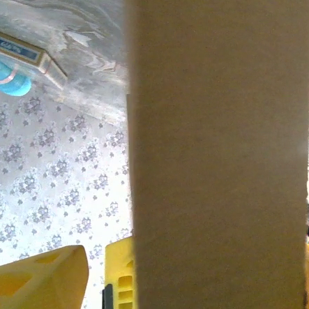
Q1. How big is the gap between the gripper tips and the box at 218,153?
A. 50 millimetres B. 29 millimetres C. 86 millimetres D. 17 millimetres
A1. A

